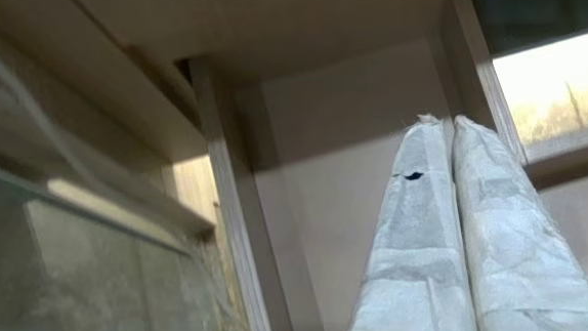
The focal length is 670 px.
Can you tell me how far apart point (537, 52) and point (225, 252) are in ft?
1.57

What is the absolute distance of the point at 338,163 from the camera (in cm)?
72.8

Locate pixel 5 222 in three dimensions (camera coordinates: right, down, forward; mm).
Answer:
(-194, 40, 488)

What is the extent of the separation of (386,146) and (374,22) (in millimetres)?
137

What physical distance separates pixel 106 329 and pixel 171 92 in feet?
0.72

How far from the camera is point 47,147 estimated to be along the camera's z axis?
54.8 cm

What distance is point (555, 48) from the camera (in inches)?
30.33

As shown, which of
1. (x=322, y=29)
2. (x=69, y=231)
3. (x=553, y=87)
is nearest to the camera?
(x=69, y=231)

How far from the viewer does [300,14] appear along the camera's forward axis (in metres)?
0.59

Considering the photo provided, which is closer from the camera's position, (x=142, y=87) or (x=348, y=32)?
(x=142, y=87)

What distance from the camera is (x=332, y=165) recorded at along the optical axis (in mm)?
728

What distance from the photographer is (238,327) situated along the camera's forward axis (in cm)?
88.6

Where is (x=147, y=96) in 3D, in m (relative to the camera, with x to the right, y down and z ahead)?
(-0.127, -0.060, 0.620)

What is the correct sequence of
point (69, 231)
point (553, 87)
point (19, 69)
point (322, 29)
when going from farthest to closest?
1. point (553, 87)
2. point (322, 29)
3. point (69, 231)
4. point (19, 69)

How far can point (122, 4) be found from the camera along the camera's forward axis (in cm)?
48.2

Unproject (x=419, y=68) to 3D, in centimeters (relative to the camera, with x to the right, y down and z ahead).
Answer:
(14.4, -10.9, 74.5)

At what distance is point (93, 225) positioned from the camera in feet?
2.04

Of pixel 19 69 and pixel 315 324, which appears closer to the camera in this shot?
pixel 19 69

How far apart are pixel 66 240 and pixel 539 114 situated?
1.694 feet

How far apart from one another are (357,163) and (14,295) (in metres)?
0.37

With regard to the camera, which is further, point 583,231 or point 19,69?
point 583,231

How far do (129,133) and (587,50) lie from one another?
529 mm

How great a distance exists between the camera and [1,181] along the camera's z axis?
500 mm
